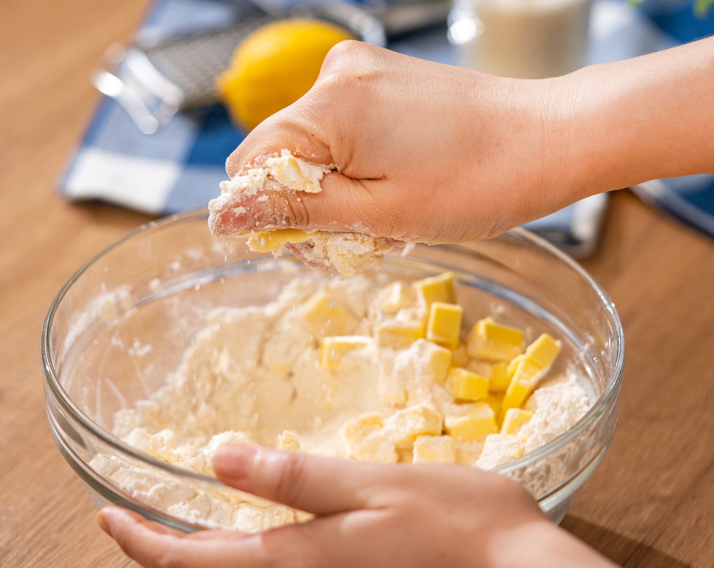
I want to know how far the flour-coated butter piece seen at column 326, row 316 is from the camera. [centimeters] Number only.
47.2

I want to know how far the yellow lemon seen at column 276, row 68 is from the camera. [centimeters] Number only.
58.9

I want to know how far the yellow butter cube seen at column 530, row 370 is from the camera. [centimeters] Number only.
43.4

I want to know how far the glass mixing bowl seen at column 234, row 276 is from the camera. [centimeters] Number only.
48.4

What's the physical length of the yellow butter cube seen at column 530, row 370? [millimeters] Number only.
34

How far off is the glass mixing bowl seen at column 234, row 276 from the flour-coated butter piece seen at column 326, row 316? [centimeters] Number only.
4.4

